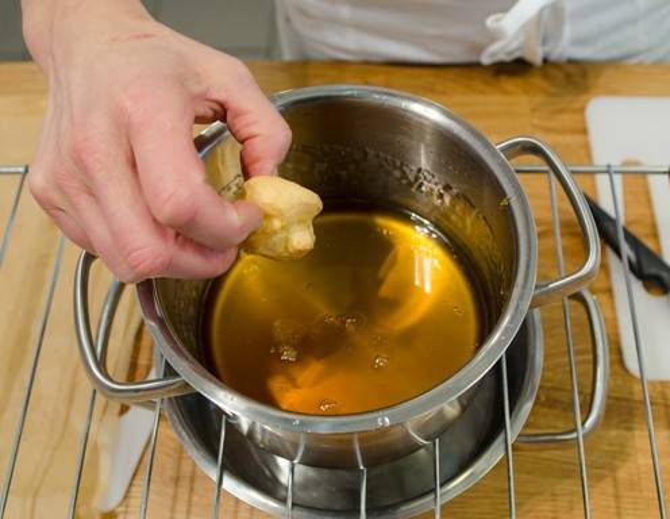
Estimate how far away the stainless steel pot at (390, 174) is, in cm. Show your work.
Edges: (73, 276), (592, 276)
Physical size ≈ 37.6 cm
Size in pixels = 592 − 73 = 519 px
Focal length ≈ 720 px
Distance from the camera = focal length × physical size ÷ size in pixels = 720 × 37.6 ÷ 519 = 52.2 cm
